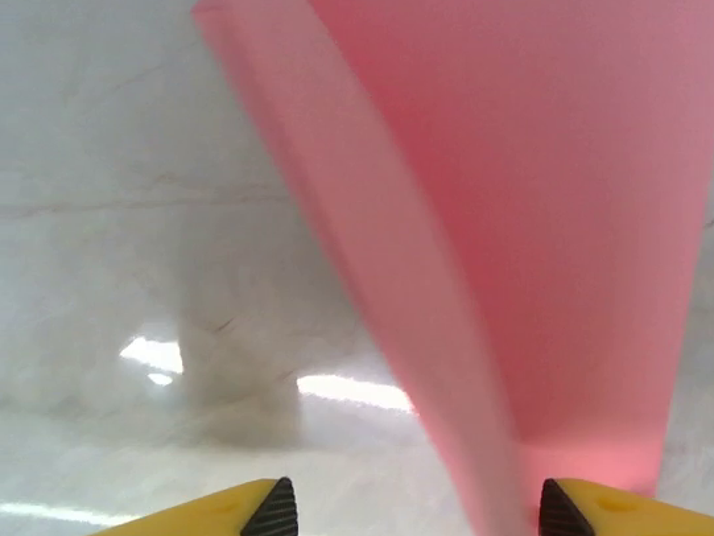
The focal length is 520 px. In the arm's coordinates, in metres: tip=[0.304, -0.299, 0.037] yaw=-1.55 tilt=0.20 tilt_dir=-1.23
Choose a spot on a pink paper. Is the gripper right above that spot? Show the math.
Pink paper: pixel (494, 155)
Going straight down, the gripper lands at: (399, 445)
Gap right in the image ≈ 0.017 m
Gap up in the image ≈ 0.059 m
Image right, in the arm's axes = (cos(yaw), sin(yaw)) = (cos(-1.55), sin(-1.55)) = (0.021, -1.000)
Image up, in the arm's axes = (-sin(yaw), cos(yaw)) = (1.000, 0.021)
Move = gap right * image right + gap up * image up = 0.017 * (0.021, -1.000) + 0.059 * (1.000, 0.021) = (0.059, -0.016) m
Goal = tip + move = (0.304, -0.299) + (0.059, -0.016) = (0.363, -0.315) m
Distance to move = sqrt(0.059^2 + (-0.016)^2) = 0.061 m
Lined up (within 0.02 m)? 0.061 >= 0.02, so no
